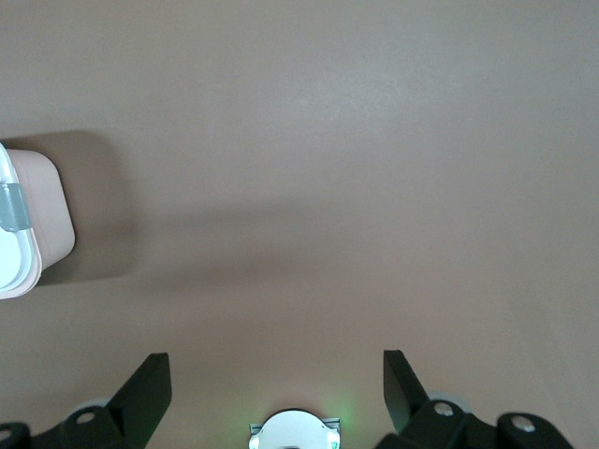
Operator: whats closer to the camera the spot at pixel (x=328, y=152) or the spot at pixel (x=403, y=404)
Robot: spot at pixel (x=403, y=404)
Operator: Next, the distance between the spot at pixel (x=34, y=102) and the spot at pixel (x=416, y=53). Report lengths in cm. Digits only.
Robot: 64.4
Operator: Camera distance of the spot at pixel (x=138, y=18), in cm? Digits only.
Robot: 57.6
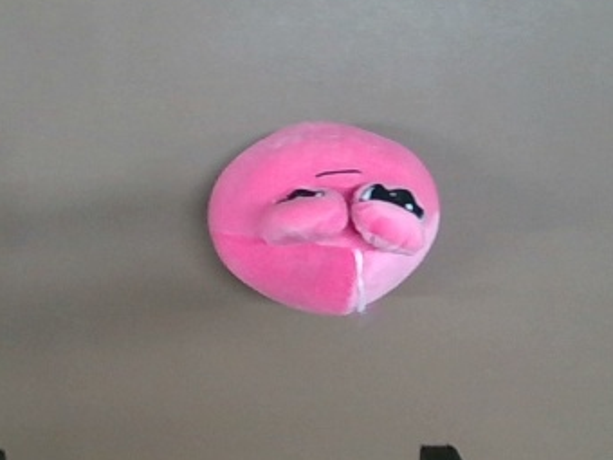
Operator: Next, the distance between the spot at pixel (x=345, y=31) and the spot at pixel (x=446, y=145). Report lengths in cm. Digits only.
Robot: 13.7
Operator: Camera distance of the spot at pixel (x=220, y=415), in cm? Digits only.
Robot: 69.0
